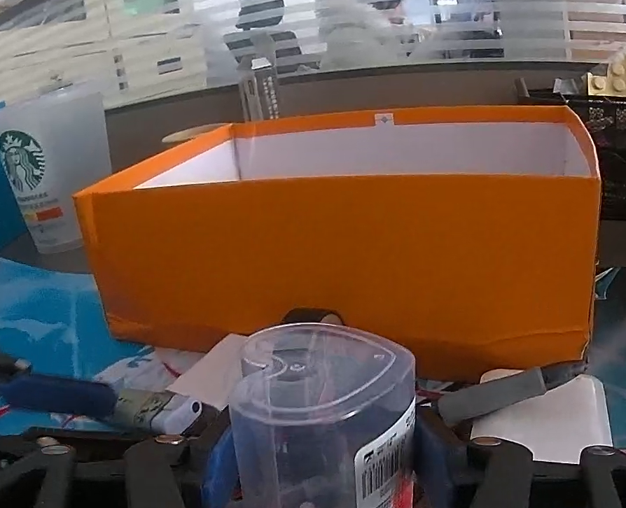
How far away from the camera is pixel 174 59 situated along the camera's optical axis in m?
0.640

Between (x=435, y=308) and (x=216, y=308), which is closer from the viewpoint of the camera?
(x=435, y=308)

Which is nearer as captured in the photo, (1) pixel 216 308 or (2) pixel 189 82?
(1) pixel 216 308

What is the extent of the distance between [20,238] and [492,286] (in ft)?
2.101

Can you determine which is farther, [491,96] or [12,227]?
[12,227]

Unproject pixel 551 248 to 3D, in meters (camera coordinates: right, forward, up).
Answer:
(0.098, 0.201, 0.003)

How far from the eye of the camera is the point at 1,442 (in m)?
0.152

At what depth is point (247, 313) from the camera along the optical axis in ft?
0.901

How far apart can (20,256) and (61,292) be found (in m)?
0.197

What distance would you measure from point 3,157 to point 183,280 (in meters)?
0.375

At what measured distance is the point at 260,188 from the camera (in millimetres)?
242

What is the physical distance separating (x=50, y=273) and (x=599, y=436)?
477 millimetres

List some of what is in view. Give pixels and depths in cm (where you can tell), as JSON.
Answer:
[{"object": "box", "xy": [345, 242], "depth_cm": 23.5}, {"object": "clear plastic jar", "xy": [324, 445]}]

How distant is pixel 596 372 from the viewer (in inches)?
8.99

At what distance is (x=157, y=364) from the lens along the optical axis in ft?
0.993

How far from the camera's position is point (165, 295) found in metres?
0.295

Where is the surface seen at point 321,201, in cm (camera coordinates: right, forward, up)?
(0.3, 23.3, 2.3)

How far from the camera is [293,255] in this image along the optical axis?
0.815ft
